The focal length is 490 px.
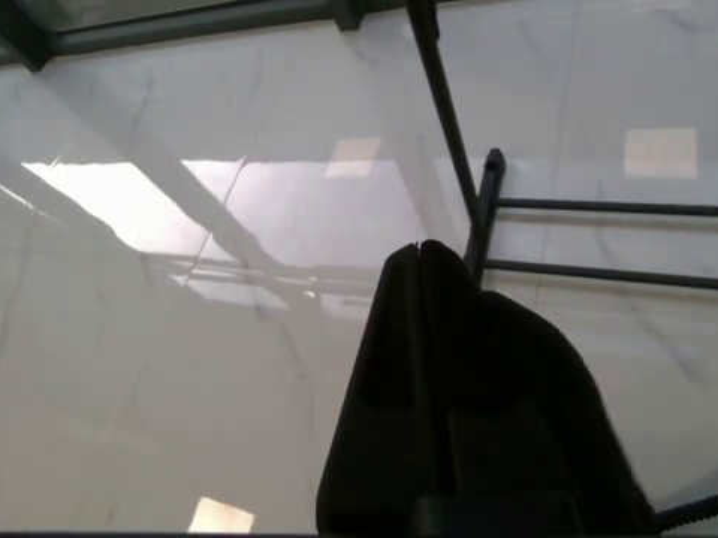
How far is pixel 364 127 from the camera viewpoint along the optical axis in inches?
49.73

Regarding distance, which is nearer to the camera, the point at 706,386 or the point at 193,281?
the point at 706,386

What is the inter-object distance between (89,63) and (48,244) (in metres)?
0.897

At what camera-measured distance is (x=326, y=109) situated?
4.406 ft

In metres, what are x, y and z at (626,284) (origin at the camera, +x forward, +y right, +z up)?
(0.841, 0.472, -0.028)

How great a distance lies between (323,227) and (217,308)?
0.309m

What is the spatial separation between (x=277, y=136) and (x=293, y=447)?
2.758ft

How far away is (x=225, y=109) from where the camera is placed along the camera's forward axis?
4.938 ft

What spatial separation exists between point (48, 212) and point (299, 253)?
96.5cm

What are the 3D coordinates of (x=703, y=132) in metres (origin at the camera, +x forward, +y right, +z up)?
(0.931, 0.680, 0.270)

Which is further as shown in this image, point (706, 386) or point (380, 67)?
point (380, 67)

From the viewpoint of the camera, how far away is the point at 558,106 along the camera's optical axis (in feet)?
3.554

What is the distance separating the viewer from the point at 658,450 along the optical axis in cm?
71.1

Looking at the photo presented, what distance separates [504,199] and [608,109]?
1.037 ft

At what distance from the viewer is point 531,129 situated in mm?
1080

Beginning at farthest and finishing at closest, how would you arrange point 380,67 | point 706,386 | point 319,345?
1. point 380,67
2. point 319,345
3. point 706,386

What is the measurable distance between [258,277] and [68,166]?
977 mm

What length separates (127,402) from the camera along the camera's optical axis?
3.615 feet

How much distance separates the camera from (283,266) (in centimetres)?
112.9

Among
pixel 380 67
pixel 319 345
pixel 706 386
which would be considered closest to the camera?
pixel 706 386

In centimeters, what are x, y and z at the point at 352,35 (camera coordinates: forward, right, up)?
(146.3, -2.0, 70.4)

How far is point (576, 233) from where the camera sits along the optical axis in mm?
920

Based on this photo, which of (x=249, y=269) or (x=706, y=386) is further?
(x=249, y=269)
